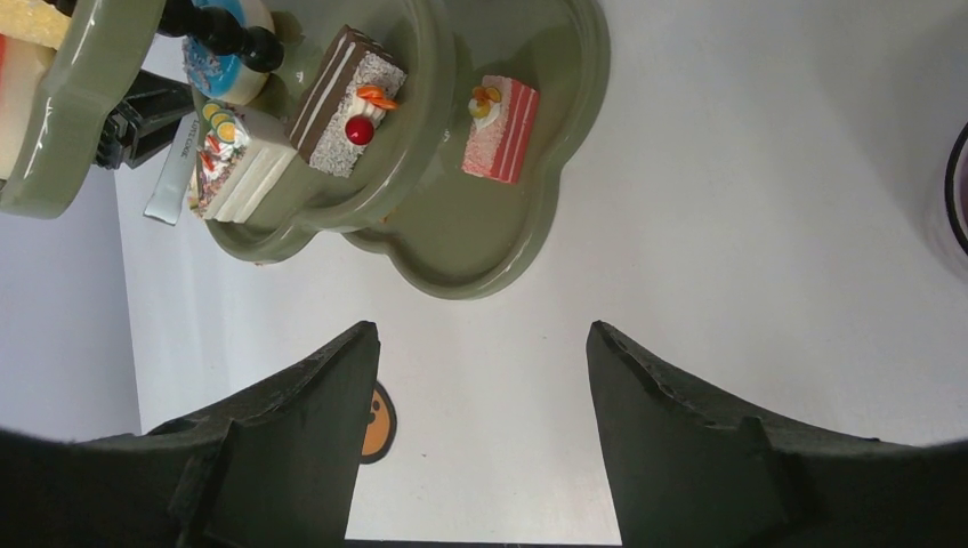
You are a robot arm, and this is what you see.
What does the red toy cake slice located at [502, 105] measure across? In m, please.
0.039 m
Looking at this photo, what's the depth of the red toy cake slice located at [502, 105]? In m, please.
0.316 m
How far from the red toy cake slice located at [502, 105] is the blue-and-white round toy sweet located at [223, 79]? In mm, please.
168 mm
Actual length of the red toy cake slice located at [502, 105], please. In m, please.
0.064 m
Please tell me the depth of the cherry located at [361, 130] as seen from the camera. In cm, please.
22.4 cm
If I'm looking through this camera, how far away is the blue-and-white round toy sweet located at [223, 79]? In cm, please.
28.6 cm
